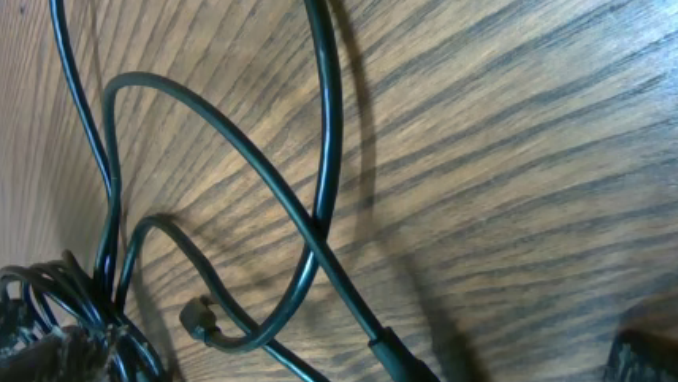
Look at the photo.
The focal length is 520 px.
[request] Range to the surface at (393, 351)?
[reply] Close to 4.5 inches.
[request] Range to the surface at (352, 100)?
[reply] Close to 4.9 inches.
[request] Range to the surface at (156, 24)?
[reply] Close to 7.1 inches.
